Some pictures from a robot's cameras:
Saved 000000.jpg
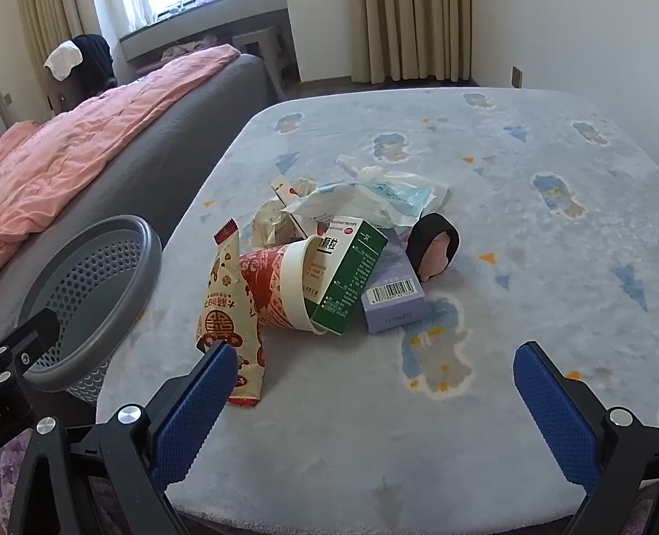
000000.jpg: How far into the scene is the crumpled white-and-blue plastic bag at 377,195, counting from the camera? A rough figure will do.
I'd estimate 0.25 m.
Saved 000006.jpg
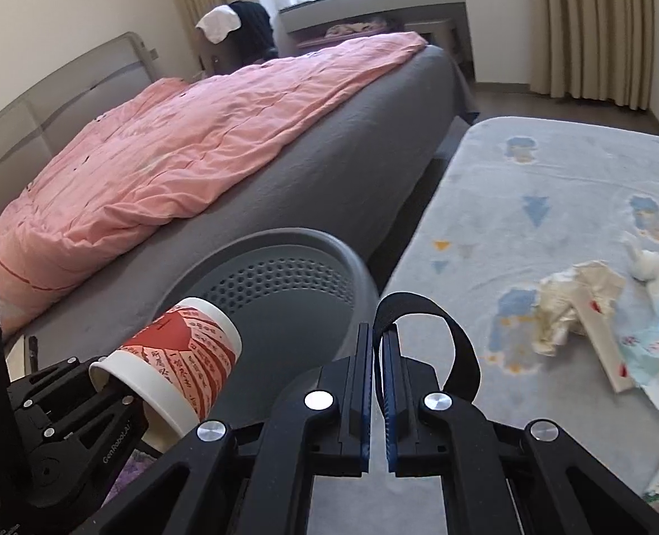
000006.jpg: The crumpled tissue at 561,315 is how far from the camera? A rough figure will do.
I'd estimate 0.20 m.
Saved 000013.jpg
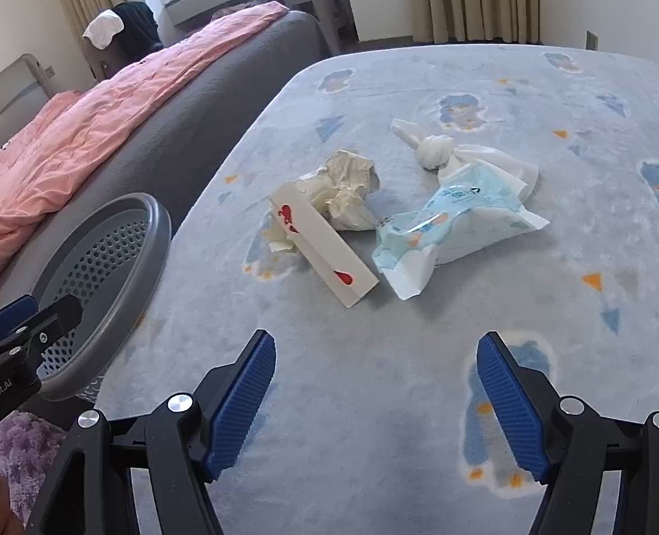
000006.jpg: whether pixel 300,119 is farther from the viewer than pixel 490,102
No
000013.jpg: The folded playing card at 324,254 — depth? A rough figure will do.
Around 0.21 m.
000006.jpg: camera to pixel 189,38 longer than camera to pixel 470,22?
Yes
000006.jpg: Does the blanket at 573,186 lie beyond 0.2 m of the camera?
Yes
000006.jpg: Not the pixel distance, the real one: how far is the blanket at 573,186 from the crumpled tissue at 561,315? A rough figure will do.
0.22 m or so.
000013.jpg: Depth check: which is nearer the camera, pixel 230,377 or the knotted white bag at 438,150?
Pixel 230,377 is closer.
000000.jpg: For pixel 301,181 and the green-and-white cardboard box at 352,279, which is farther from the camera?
pixel 301,181
